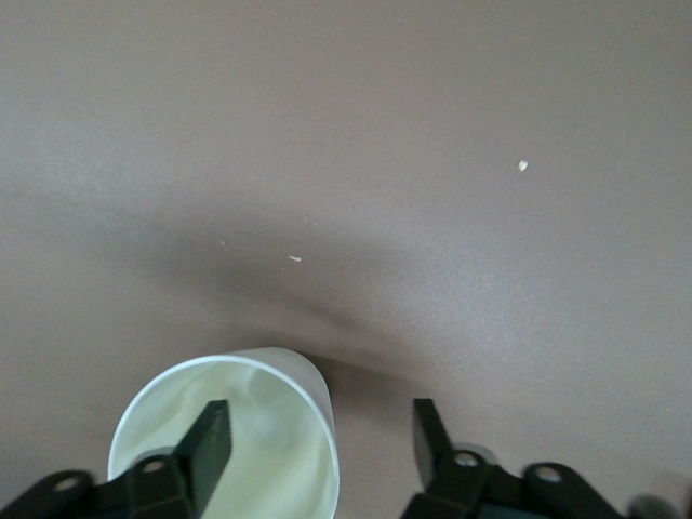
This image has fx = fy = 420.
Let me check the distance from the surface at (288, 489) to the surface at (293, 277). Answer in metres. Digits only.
0.097
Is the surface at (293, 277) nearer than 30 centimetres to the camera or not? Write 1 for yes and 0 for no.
1
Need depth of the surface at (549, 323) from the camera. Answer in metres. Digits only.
0.210
